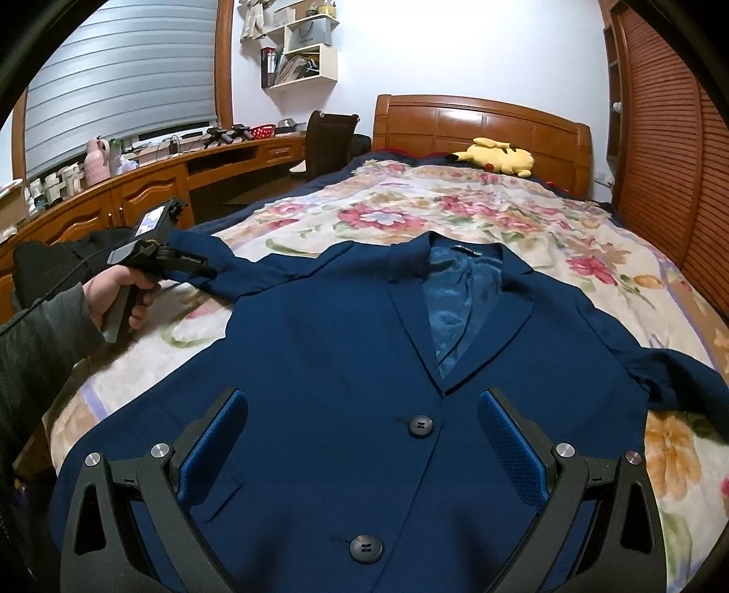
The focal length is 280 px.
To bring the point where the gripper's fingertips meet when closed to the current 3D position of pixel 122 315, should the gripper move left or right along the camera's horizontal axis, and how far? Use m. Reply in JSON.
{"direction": "left", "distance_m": 0.299}

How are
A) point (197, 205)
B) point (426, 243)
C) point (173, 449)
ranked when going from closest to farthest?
point (173, 449)
point (426, 243)
point (197, 205)

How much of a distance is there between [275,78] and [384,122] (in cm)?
94.5

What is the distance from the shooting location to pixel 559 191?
1.276 metres

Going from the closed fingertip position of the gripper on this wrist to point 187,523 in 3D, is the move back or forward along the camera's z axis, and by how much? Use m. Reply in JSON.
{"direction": "back", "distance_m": 0.089}

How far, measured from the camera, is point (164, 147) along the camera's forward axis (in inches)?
44.89

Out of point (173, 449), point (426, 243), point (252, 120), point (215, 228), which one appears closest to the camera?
point (173, 449)

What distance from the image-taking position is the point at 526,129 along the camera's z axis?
4.404 ft

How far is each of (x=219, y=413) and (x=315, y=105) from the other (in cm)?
242.9

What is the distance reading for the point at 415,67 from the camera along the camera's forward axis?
144.4cm

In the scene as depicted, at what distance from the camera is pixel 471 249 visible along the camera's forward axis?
0.379m

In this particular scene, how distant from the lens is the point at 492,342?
0.773ft

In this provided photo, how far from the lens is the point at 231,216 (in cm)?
80.4

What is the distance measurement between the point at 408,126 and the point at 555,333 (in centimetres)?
187.4

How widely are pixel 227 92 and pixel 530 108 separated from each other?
6.592 ft

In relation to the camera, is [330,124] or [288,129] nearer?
[330,124]

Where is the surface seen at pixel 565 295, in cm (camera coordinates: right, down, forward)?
(23.7, -1.6, 27.7)

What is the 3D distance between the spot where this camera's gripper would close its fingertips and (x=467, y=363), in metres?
0.121

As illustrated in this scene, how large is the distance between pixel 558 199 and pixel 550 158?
0.446 meters

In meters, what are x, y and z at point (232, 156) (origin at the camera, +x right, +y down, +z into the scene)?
(-0.720, -0.854, 1.344)

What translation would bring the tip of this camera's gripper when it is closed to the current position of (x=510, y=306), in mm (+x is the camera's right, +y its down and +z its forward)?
(154, -40, 146)

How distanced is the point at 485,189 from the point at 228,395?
4.383 feet

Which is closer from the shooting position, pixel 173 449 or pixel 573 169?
pixel 173 449

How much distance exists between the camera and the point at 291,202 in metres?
0.914

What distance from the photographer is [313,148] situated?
1257 mm

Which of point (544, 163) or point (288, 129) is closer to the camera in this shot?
point (544, 163)

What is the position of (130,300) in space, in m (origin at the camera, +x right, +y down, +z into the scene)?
(-0.291, -0.011, 0.281)
